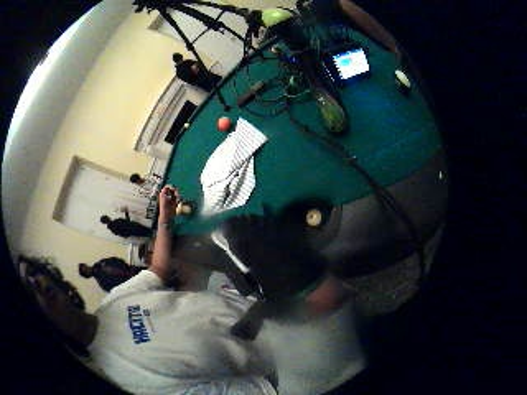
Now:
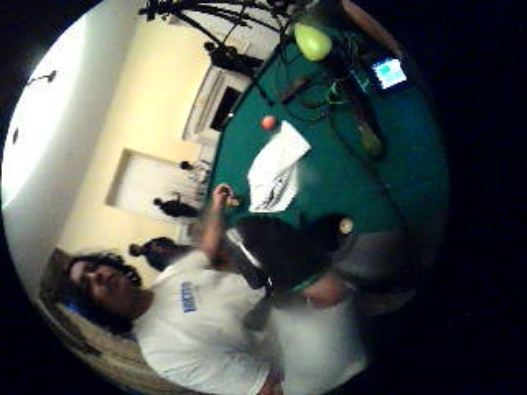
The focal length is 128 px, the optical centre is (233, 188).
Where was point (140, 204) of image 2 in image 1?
[87, 221]
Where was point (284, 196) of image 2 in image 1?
[241, 191]
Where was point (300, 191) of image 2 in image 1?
[259, 182]
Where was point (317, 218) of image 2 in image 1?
[283, 205]
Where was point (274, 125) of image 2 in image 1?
[229, 126]
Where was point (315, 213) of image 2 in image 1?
[279, 200]
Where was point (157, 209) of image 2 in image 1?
[104, 228]
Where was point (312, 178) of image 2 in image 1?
[271, 167]
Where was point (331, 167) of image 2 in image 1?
[291, 152]
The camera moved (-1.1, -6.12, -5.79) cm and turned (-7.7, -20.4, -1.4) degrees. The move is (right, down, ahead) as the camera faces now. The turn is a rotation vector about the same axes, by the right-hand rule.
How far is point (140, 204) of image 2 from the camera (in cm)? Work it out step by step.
In image 1: (87, 221)
Lens distortion: too large to triangulate
Estimated depth ≈ 273.6 cm
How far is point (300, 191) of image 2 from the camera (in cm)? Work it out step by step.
In image 1: (259, 182)
Lens distortion: small
Without the rotation = (259, 182) rotated by (7.7, 20.4, 1.4) degrees = (314, 163)
Parallax in y = 163 - 191 = -28 px
Pixels from centre = 163 - 188 = -25 px
Depth = (focal length * move down - pixels from centre * move ahead) / parallax = (128 * (-6.12) - (-25) * (-5.79)) / (-28) = (-783.36 - 144.75) / (-28) = -928.11 / (-28) = 33.1 cm
